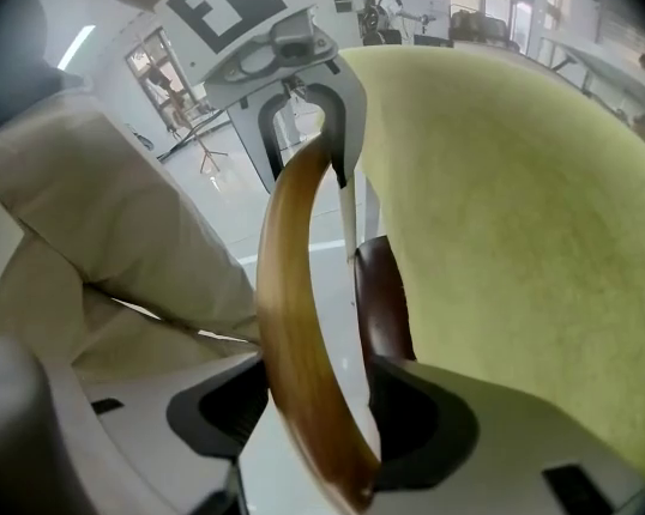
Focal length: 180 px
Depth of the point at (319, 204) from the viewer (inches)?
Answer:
46.5 in.
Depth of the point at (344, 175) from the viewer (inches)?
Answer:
6.1 in.
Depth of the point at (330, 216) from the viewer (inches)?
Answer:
43.8 in.
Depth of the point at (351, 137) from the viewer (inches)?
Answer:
5.3 in.
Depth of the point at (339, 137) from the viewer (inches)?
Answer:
5.3 in.
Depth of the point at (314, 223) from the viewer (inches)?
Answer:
43.4 in.
